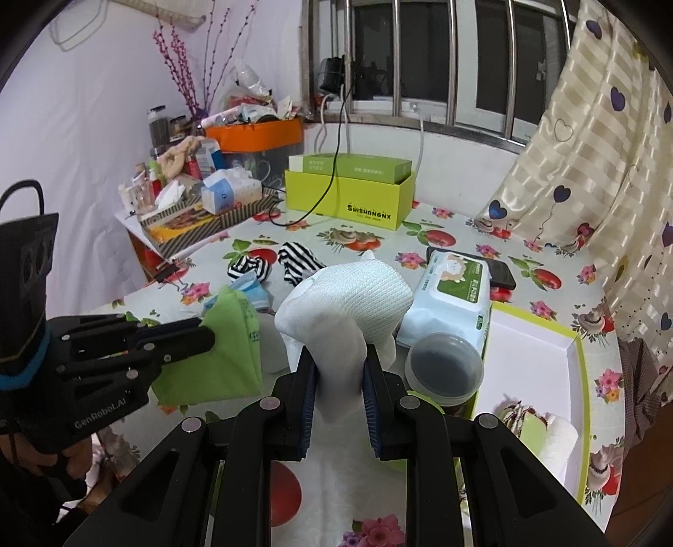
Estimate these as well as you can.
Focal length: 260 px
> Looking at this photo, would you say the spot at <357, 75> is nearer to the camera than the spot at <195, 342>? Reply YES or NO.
NO
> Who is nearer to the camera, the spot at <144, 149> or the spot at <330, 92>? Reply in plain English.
Comparing the spot at <144, 149> and the spot at <330, 92>, the smaller distance from the camera belongs to the spot at <330, 92>.
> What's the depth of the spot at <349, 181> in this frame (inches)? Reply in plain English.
The spot at <349, 181> is at a depth of 19.0 inches.
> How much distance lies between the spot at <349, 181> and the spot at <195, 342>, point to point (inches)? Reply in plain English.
A straight line from the spot at <349, 181> to the spot at <195, 342> would be 16.9 inches long.
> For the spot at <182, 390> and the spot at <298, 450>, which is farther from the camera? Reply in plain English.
From the camera's viewpoint, the farther of the spot at <182, 390> and the spot at <298, 450> is the spot at <182, 390>.
